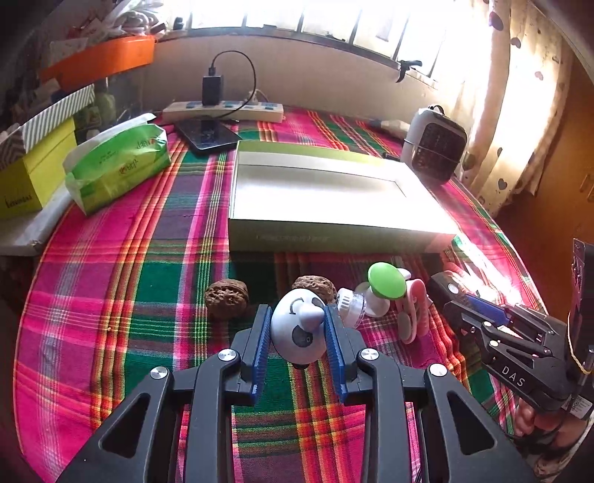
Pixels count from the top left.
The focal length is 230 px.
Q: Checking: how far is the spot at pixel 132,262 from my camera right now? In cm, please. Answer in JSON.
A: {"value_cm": 15.8}
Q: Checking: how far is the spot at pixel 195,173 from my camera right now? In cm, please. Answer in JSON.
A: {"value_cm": 24.8}
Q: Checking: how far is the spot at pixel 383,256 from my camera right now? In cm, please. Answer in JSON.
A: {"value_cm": 21.4}
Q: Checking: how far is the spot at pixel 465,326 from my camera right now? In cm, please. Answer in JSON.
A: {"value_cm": 14.2}
